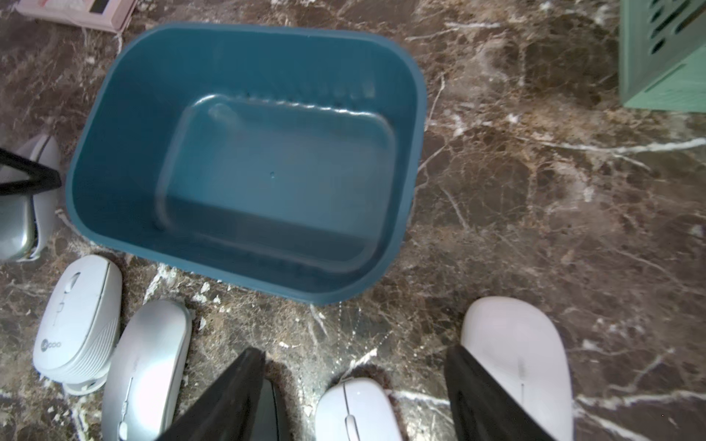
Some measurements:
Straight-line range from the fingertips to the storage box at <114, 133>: 245 millimeters.
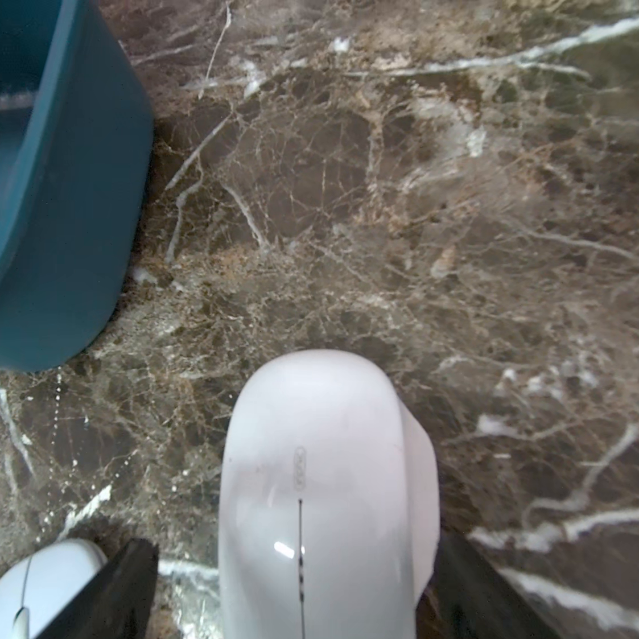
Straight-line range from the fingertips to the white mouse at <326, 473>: 23 millimeters.
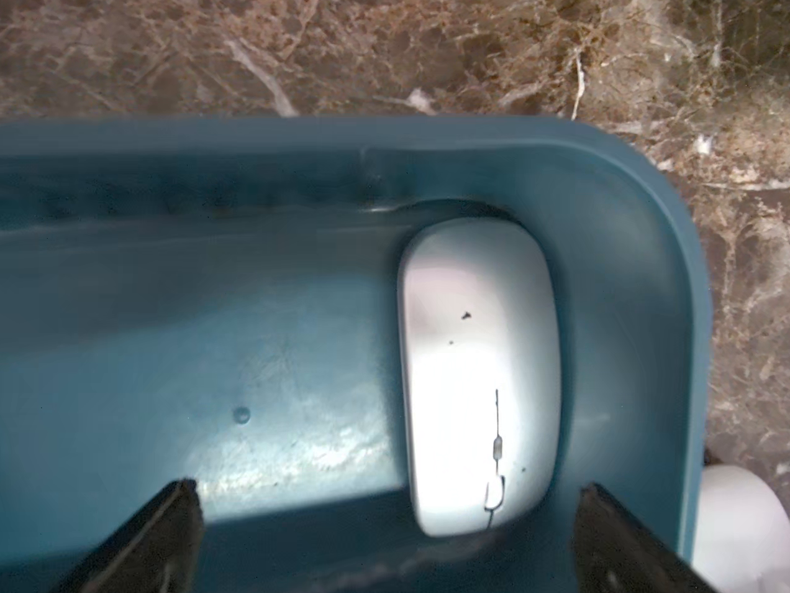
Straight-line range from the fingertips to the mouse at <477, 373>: 55 millimeters.
